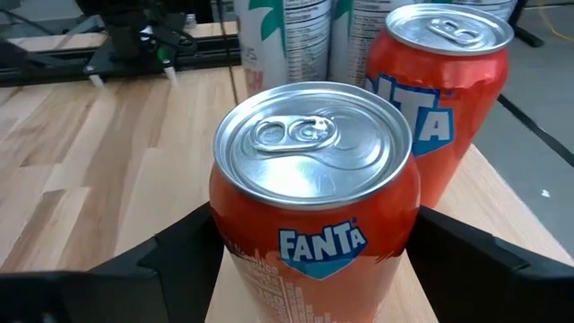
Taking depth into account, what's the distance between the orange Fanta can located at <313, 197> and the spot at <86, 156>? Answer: 0.345 m
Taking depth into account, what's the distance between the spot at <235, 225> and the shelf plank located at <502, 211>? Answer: 0.208 m
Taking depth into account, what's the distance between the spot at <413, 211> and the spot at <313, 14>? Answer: 0.118 m
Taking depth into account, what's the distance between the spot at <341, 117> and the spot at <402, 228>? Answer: 0.036 m
